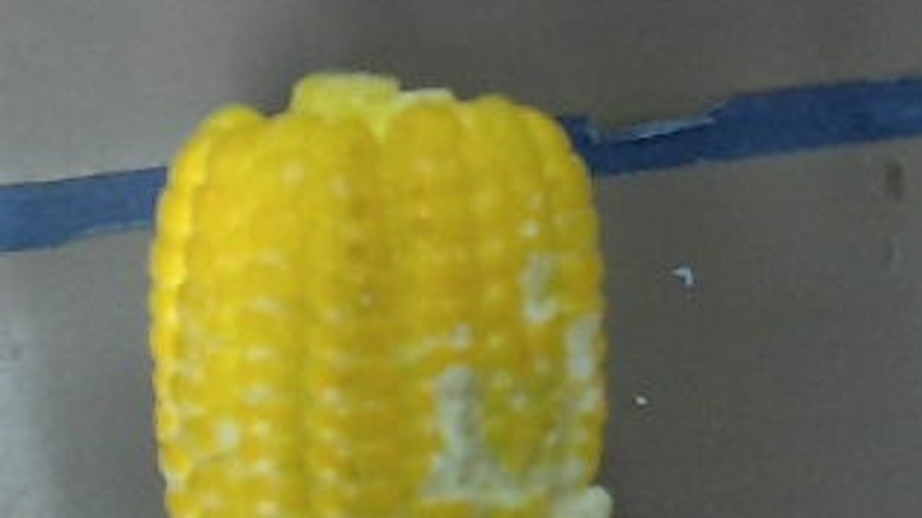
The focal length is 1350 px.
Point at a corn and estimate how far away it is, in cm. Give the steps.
Location: (379, 264)
Edge pixels: (170, 514), (606, 497)
Span in the image = √((606 - 170)² + (514 - 497)²) = 436 px
Actual span ≈ 5.1 cm
Depth = focal length × actual span / span in the image = 1350 × 5.1 / 436 = 15.8 cm
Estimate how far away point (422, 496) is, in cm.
14.7
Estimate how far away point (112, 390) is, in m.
0.222
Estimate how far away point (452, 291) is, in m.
0.149
